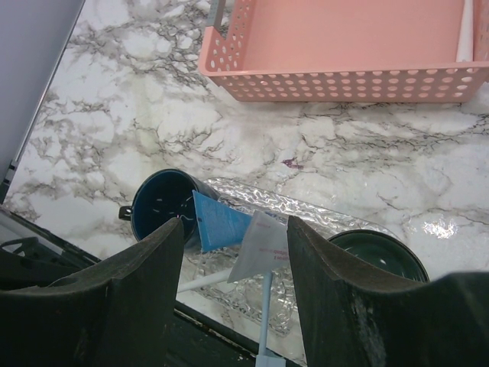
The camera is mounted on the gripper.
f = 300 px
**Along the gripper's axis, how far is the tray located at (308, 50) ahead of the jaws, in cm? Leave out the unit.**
30.1

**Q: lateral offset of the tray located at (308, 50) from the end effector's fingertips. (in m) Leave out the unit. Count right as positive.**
0.087

